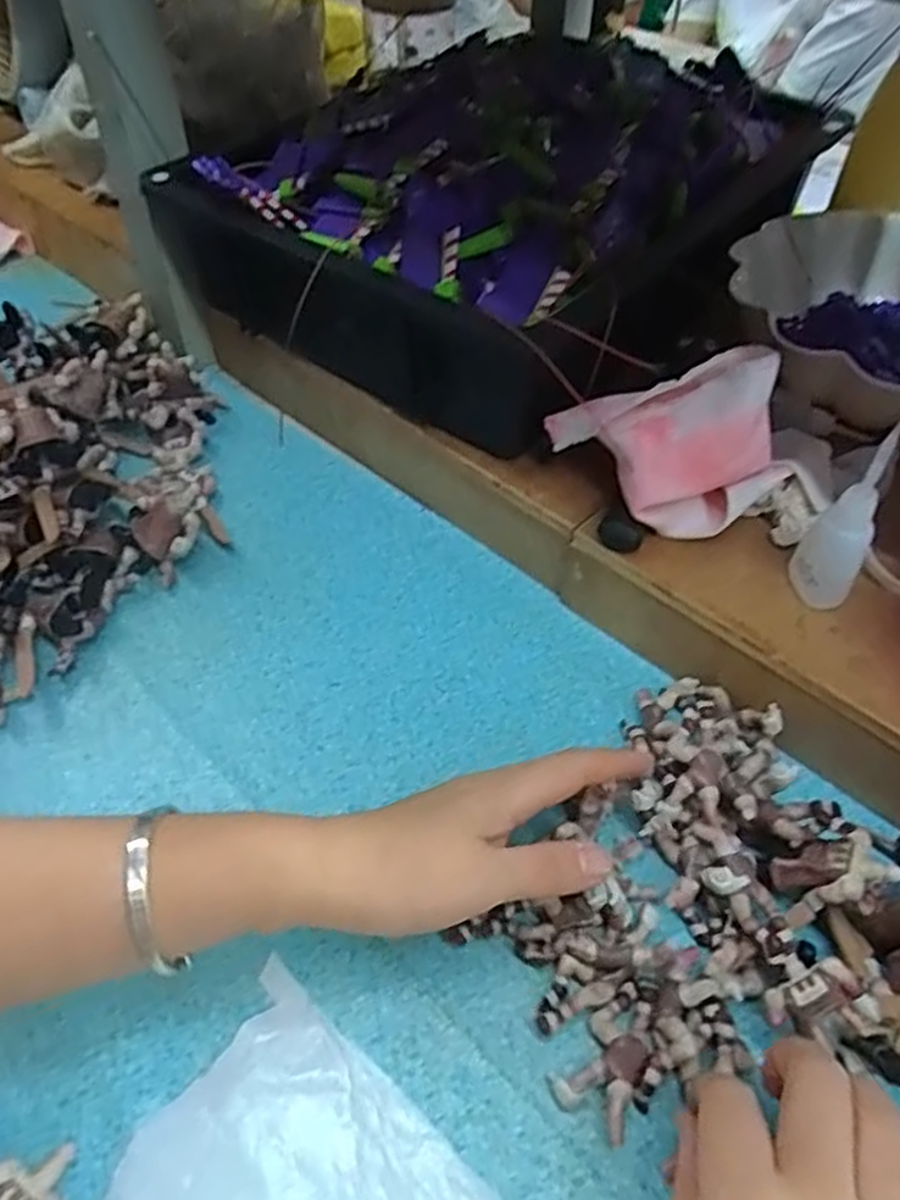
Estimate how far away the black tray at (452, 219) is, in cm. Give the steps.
Edge pixels: (269, 340), (818, 107)
Physical size ~ 40.4 cm
Size in the image = sqrt((818 - 269)**2 + (340 - 107)**2) = 596 px
Focal length ~ 790 px
Depth = focal length * physical size / size in the image = 790 * 40.4 / 596 = 53.6 cm
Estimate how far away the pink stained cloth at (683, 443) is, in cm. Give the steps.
Edge pixels: (552, 449), (779, 366)
Physical size ~ 12.7 cm
Size in the image = sqrt((779 - 552)**2 + (449 - 366)**2) = 242 px
Depth = focal length * physical size / size in the image = 790 * 12.7 / 242 = 41.5 cm
